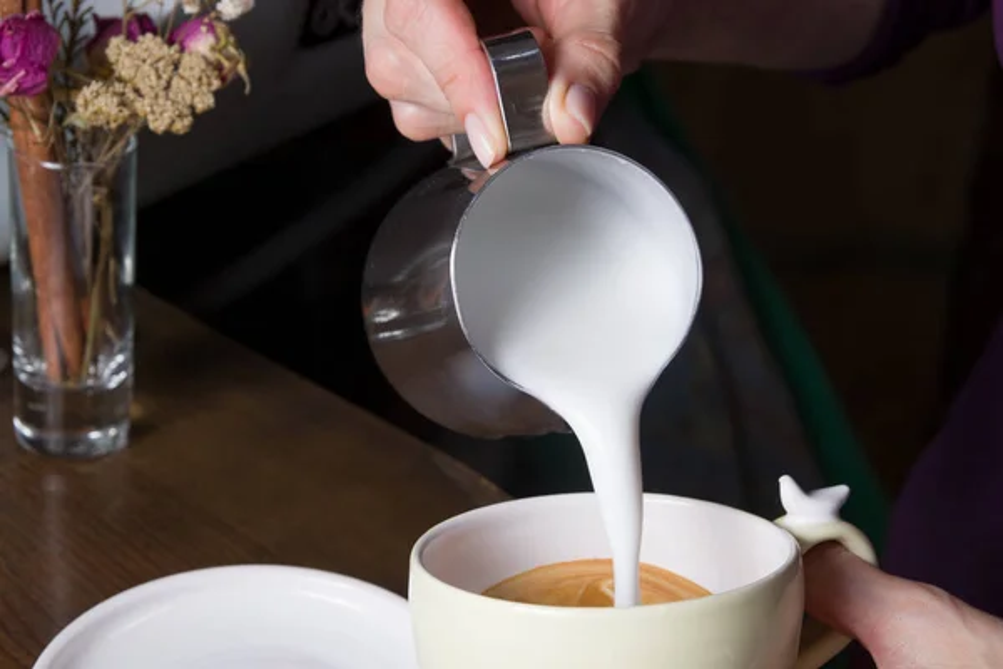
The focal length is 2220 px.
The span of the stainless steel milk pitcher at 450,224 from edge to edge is 8 centimetres.
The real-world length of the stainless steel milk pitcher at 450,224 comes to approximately 11 centimetres.
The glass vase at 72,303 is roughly 4 centimetres across.
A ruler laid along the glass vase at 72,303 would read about 10 centimetres.
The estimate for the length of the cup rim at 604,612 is 10 centimetres.
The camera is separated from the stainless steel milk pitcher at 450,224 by 66 centimetres.
